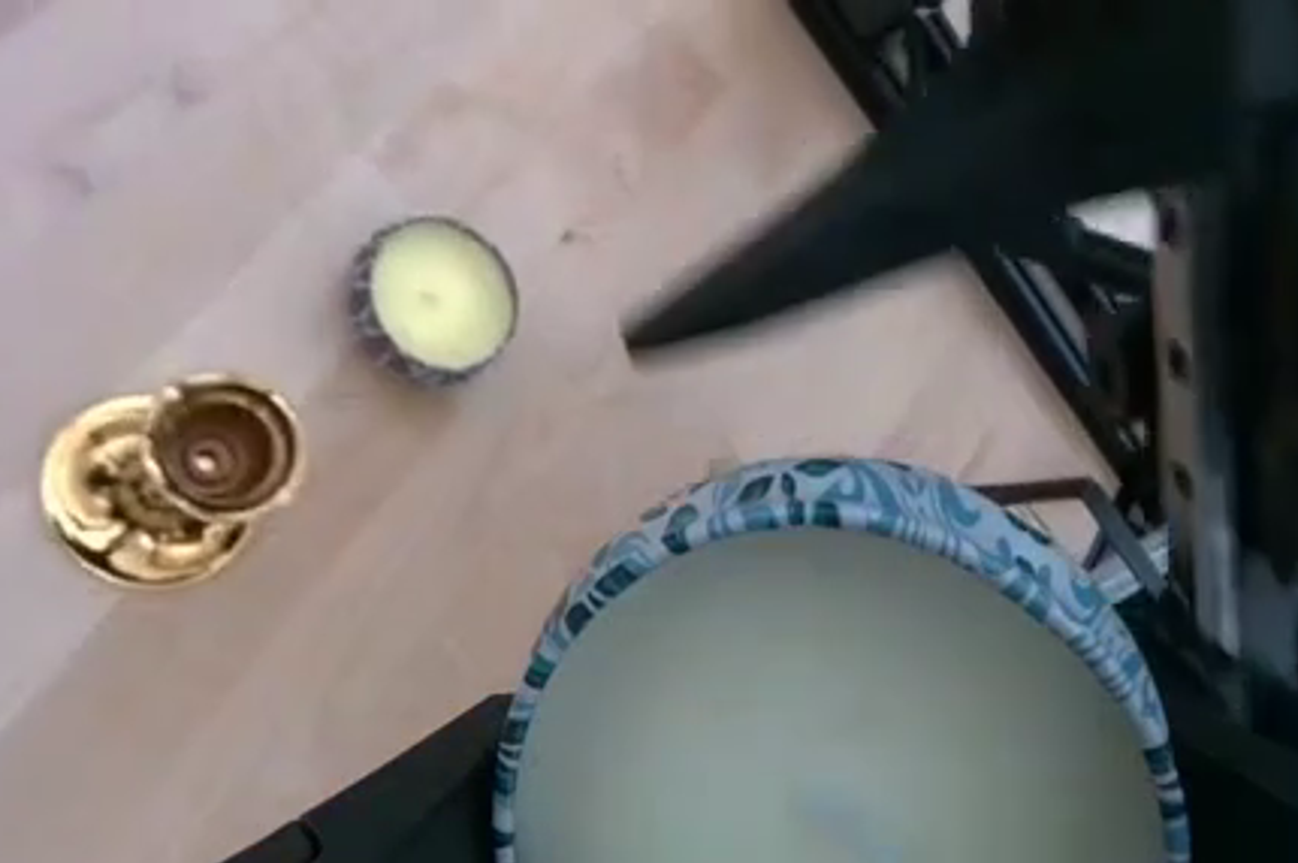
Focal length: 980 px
<question>Checking: how far is the pale-green tealight at (439, 297) from my camera right now? Give it in cm. No need to be exact. Digits only.</question>
<answer>37</answer>
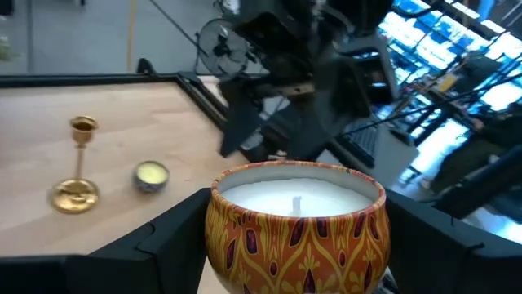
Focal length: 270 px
<question>Checking: how far is the small tealight at (151, 173) from my camera right now? Give it in cm. No need to be exact. Digits only.</question>
<answer>50</answer>
